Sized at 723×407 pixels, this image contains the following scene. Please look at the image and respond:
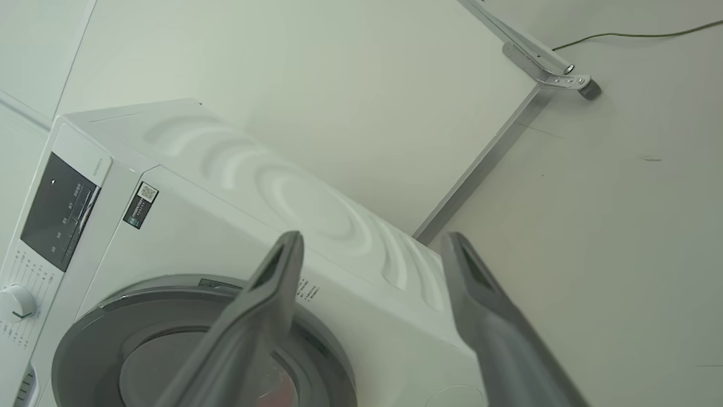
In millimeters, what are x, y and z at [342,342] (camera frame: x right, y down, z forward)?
(-29, 206, 523)

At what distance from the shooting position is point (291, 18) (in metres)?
0.868

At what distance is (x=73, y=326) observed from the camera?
0.452m

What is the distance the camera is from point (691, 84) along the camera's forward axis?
620 mm

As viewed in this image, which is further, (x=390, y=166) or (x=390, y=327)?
(x=390, y=166)

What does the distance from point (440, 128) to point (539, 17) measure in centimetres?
76.7

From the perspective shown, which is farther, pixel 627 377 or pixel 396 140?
pixel 396 140

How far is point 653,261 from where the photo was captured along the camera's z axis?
0.521 metres

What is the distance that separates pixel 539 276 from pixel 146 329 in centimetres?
67.7

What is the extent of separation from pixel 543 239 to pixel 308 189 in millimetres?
496

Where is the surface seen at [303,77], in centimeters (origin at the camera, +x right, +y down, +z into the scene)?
(-14.9, -32.3, 91.7)

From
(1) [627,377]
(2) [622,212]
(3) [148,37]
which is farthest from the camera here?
(3) [148,37]

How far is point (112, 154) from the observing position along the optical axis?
1.385 ft

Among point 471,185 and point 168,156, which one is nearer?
point 168,156

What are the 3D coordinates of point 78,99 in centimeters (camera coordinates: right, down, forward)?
(-73.7, -27.1, 90.0)

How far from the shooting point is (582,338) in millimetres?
549

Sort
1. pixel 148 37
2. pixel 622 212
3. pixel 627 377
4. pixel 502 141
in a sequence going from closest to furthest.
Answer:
pixel 627 377, pixel 622 212, pixel 148 37, pixel 502 141

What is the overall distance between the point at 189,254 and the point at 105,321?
140mm

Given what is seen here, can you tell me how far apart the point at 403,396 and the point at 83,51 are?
1.069 meters

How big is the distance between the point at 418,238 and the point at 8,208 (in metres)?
1.240

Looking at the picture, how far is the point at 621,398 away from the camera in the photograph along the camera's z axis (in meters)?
0.455

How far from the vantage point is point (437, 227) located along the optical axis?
1.146m

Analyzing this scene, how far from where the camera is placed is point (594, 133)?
77.4 centimetres
